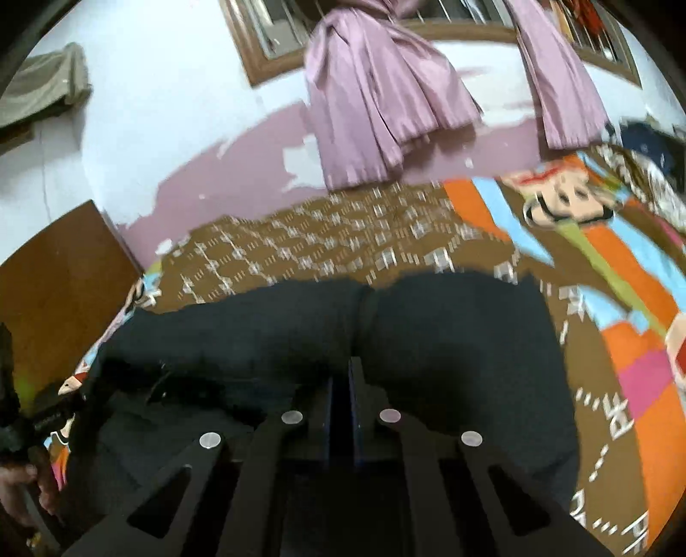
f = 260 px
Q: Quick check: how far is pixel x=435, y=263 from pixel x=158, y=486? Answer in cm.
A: 26.6 cm
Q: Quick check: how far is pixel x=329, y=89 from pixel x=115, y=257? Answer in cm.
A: 105.3 cm
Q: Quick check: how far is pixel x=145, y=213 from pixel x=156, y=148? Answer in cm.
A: 28.5 cm
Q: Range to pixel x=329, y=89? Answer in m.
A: 0.549 m
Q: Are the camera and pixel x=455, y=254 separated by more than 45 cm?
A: no
